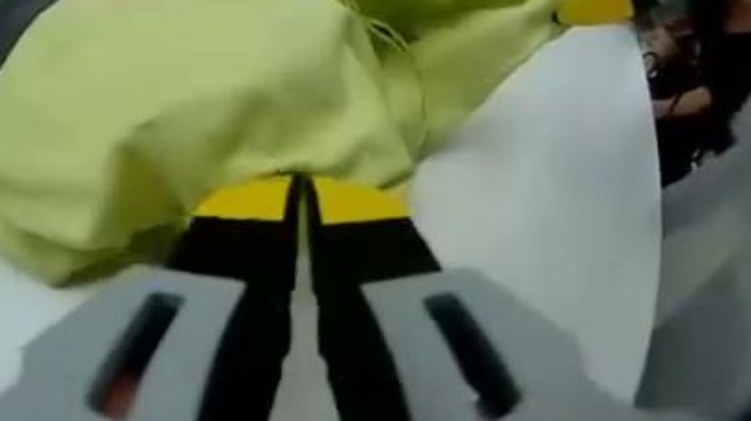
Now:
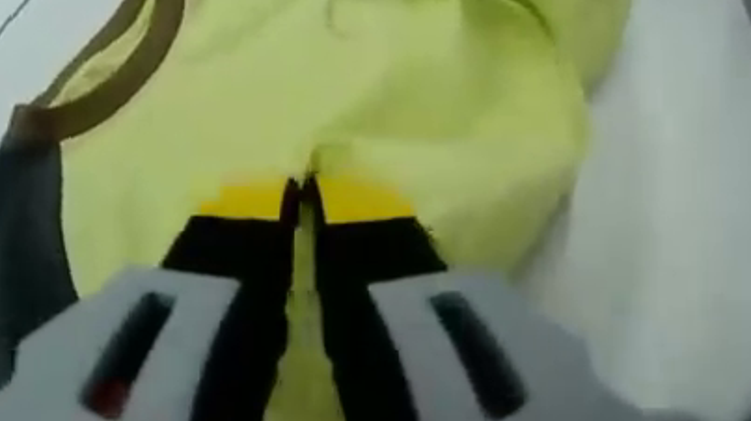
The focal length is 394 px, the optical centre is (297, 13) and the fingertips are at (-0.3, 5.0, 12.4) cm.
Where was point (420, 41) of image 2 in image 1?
[308, 43]
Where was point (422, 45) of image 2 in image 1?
[308, 46]
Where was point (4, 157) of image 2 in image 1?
out of view
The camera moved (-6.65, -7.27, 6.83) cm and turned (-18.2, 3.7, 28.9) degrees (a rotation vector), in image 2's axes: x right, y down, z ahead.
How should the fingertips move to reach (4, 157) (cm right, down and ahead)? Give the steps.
In image 1: out of view, so can't triangulate
Depth by eye ≈ 15.4 cm
Right of the camera ≈ -15.4 cm
Down from the camera ≈ 7.6 cm
Offset = (right, down, depth) - fingertips = (-15.4, 7.6, 15.4) - (-0.3, 5.0, 12.4) = (-15.1, 2.6, 3.0) cm
Would closing now pinch that exact spot? no
